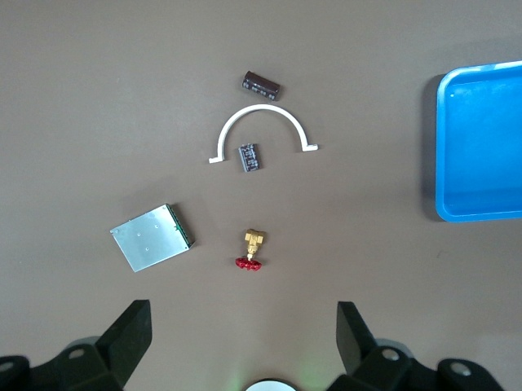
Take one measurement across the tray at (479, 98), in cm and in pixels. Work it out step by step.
Actual size ≈ 26.0 cm
Opposite edges: (478, 66), (478, 220)
Size in the image = 220 − 66 = 154 px
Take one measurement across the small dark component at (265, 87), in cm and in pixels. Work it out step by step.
Actual size ≈ 6.4 cm
Opposite edges: (244, 78), (278, 93)
Size in the image = √((278 − 244)² + (93 − 78)²) = 37 px
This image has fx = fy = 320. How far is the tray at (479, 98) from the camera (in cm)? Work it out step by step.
Depth = focal length × actual size ÷ size in the image = 320 × 26.0 ÷ 154 = 54.0 cm
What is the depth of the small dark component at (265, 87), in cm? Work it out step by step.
Depth = focal length × actual size ÷ size in the image = 320 × 6.4 ÷ 37 = 55.4 cm
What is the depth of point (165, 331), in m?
0.704
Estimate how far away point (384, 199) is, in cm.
59.6
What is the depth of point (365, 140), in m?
0.574
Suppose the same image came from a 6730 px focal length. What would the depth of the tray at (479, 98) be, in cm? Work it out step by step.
Depth = focal length × actual size ÷ size in the image = 6730 × 26.0 ÷ 154 = 1136.2 cm
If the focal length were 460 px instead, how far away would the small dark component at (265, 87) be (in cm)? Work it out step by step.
Depth = focal length × actual size ÷ size in the image = 460 × 6.4 ÷ 37 = 79.6 cm
